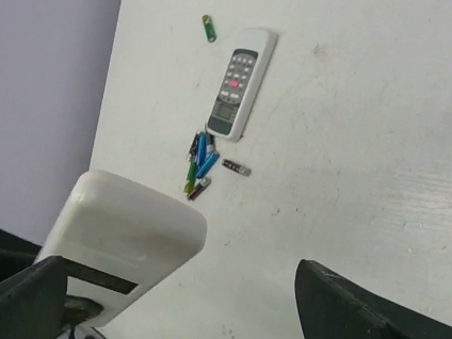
Operator: If I wanted my jaws lined up with the white remote control, how far would I slide sideways? Use a full sentence.
Robot: In the left-right direction, the white remote control is displaced from the claw by 7.6 cm to the right.
Operator: Question for the scene: gripper goes 60 cm ahead in its facing direction — is the white remote control still beyond it?
Robot: Nope.
